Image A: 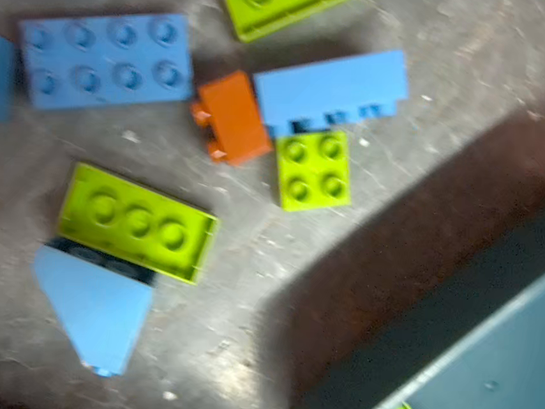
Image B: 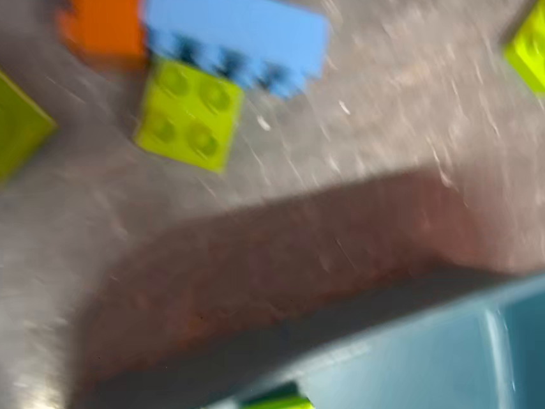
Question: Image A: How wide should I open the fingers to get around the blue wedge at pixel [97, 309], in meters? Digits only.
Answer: 0.040

